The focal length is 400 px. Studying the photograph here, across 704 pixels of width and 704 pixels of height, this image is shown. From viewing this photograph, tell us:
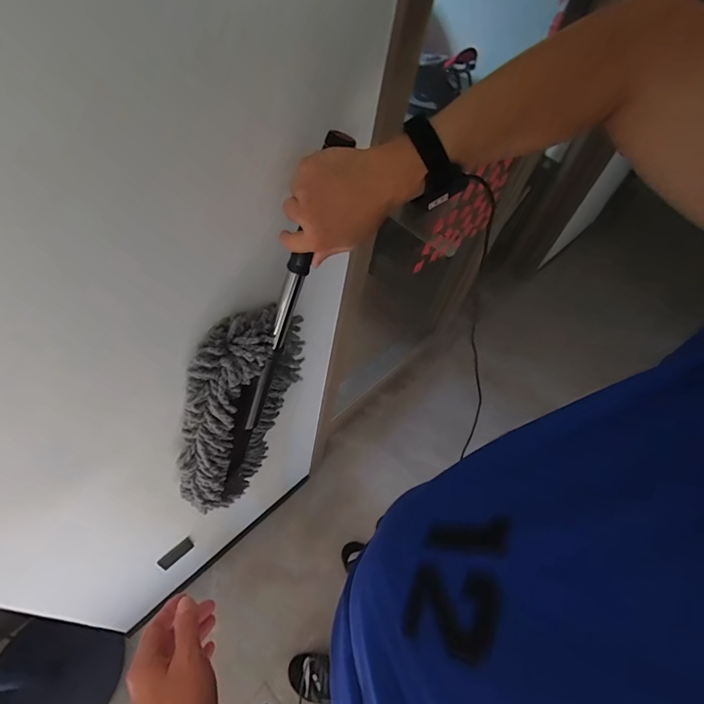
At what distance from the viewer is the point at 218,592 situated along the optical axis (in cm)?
130.8

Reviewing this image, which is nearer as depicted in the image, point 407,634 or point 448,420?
point 407,634

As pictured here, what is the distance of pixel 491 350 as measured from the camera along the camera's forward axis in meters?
2.224

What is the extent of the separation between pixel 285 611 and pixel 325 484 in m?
0.507

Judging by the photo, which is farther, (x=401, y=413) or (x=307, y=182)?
(x=401, y=413)

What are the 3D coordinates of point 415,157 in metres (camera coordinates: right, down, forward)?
(0.062, -0.188, 0.389)

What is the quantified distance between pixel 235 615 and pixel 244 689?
7.64 inches

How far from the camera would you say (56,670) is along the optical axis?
1.053 m

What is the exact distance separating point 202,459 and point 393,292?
5.451 ft

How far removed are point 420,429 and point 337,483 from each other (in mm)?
445

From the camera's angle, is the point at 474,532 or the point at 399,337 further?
the point at 399,337

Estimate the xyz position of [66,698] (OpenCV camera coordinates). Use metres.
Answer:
(-0.770, 0.932, 1.084)

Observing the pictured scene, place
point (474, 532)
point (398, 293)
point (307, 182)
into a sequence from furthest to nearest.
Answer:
point (398, 293) → point (307, 182) → point (474, 532)

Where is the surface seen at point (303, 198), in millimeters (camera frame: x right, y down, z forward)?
(-50, -159, 418)

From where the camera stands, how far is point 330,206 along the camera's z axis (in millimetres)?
416

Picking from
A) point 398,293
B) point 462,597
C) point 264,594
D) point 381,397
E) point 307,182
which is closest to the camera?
point 462,597

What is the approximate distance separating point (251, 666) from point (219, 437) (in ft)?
3.247

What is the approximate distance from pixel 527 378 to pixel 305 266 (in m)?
2.045

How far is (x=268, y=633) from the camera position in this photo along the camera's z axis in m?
1.301

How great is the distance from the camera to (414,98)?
2222mm

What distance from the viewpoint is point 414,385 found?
190.0cm

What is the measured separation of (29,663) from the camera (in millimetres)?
1009

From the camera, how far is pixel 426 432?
6.018 feet
